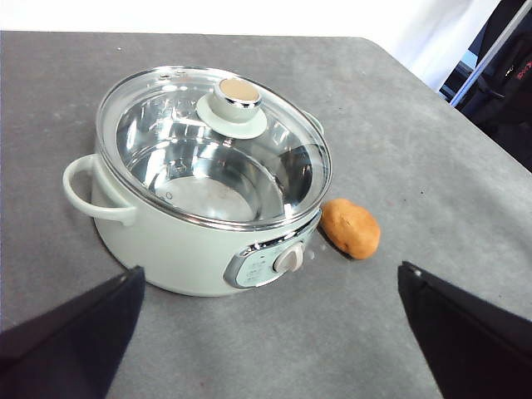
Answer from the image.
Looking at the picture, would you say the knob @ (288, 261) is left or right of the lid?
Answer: right
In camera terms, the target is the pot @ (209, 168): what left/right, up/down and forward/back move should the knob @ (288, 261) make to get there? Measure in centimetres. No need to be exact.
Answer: 10 cm left, 10 cm up, 13 cm forward
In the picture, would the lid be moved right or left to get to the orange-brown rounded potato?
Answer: right
